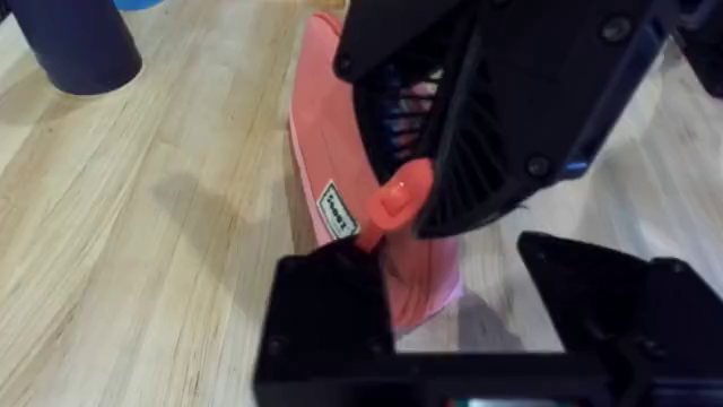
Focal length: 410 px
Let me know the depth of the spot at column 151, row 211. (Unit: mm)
About 288 millimetres

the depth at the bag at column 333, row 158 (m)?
About 0.220 metres

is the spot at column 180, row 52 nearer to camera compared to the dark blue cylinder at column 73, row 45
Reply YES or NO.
NO

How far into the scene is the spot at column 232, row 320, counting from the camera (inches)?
About 9.9 inches

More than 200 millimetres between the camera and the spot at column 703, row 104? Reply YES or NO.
YES

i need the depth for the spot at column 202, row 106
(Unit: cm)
About 34.8 centimetres

